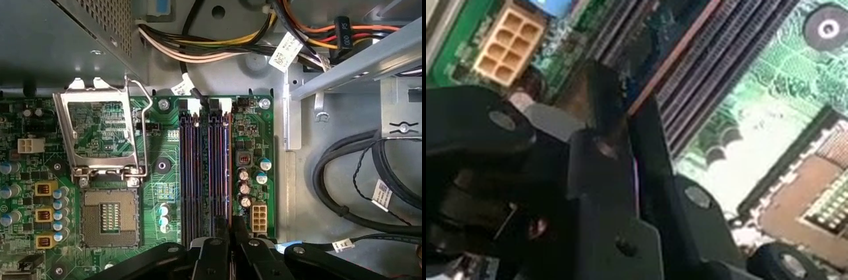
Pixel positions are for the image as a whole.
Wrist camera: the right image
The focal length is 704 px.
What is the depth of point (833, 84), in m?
0.180
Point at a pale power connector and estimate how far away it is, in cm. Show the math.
Location: (512, 39)
Endpoints: (486, 32), (531, 58)
Apparent span = √((531 - 486)² + (58 - 32)²) = 52 px
Physical span ≈ 1.2 cm
Depth = focal length · physical span / apparent span = 704 · 1.2 / 52 = 16.2 cm
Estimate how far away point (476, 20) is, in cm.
17.2
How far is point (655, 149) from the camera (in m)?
0.137
